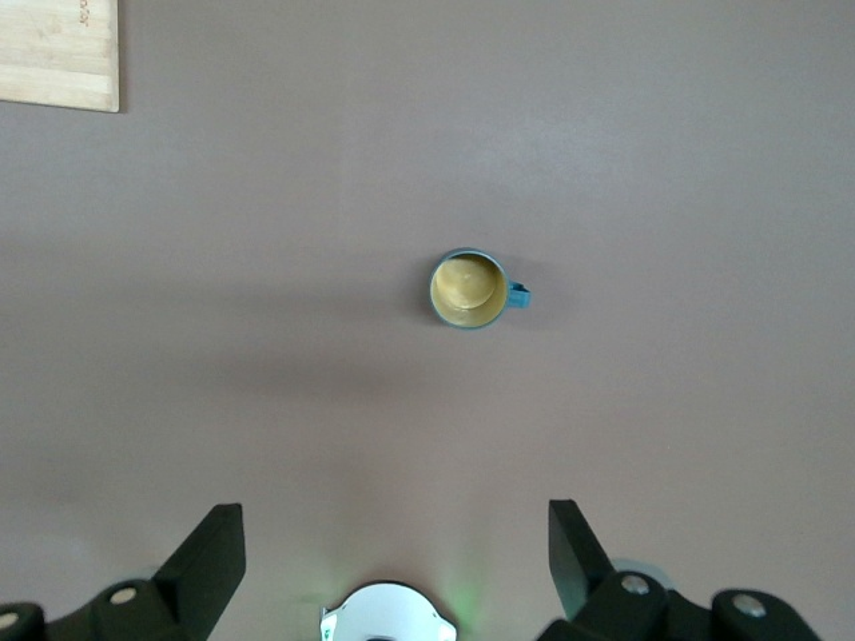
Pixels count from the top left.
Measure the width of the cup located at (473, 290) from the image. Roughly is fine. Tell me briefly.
Approximately 4 inches.
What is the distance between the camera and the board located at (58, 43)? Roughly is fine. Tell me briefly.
It's about 23 inches away.
